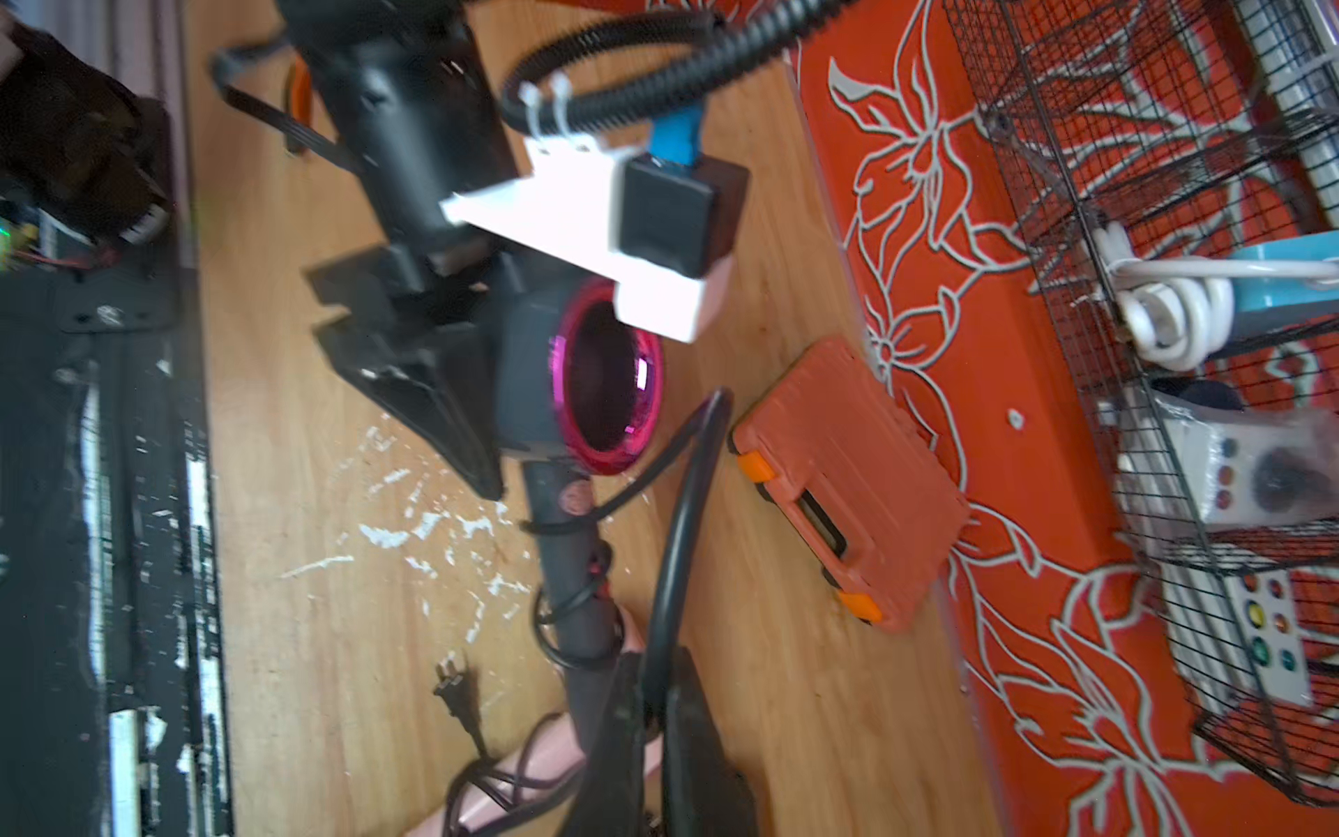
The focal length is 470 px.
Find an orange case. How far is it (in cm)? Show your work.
Position in the image: (825, 443)
Edges: (779, 381), (932, 582)
Span in pixels = √((932 - 779)² + (582 - 381)²) = 253 px
Actual span ≈ 26.8 cm
Distance = focal length · actual span / span in pixels = 470 · 26.8 / 253 = 49.8 cm
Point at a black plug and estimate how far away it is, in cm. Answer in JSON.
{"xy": [457, 692], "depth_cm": 43.1}
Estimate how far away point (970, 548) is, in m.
0.56
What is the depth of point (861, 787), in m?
0.51
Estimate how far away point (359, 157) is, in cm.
18.0
